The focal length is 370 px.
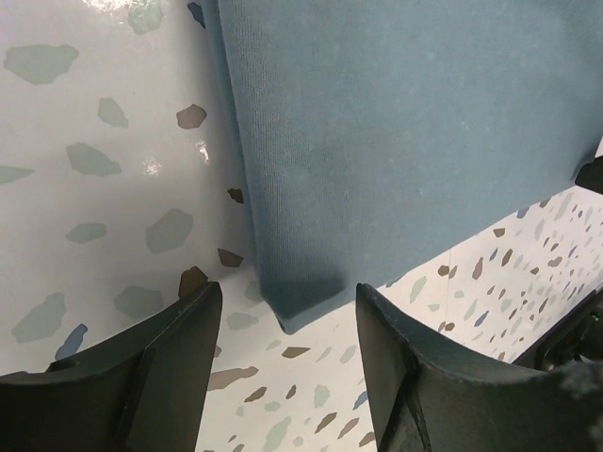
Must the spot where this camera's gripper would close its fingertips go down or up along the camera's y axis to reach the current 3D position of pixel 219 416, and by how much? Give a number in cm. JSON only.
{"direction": "down", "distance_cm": 7.4}

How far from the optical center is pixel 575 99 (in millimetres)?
215

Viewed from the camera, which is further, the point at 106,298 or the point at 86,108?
the point at 106,298

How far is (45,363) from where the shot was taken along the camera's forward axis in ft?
0.430

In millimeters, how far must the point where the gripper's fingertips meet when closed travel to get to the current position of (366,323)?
37

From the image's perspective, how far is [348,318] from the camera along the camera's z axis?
0.218m

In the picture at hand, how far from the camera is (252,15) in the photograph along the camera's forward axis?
0.109 meters

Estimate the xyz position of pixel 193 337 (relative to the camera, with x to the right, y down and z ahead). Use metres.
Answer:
(-0.034, 0.033, 0.110)

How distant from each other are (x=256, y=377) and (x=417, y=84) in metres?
0.162

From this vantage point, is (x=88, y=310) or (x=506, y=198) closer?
(x=88, y=310)

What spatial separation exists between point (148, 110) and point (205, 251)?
0.058 metres

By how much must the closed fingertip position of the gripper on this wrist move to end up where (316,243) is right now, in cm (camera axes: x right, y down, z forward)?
(1.2, -1.9, 0.2)

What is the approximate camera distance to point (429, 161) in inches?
6.68

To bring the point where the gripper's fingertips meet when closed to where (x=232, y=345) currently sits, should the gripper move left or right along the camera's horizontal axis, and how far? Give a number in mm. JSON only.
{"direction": "left", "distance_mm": 28}

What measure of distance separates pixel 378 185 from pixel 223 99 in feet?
0.236

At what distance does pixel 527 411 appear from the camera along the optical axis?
0.042 m

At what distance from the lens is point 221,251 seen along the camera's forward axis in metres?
0.153

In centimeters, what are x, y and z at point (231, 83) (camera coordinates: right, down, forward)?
(-2.5, -4.7, 11.8)

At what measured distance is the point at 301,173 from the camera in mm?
136

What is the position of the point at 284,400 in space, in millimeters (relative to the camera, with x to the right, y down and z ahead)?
(-14, 101, 215)

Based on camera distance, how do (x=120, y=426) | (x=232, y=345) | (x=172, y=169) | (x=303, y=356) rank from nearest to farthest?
(x=120, y=426)
(x=172, y=169)
(x=232, y=345)
(x=303, y=356)

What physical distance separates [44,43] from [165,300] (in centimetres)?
9.4

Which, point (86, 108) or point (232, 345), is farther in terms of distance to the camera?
point (232, 345)

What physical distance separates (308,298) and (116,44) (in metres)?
0.114

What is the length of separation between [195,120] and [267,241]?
0.166 feet

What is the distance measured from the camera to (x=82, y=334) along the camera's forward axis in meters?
0.134

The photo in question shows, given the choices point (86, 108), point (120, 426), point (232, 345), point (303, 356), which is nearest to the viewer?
point (120, 426)
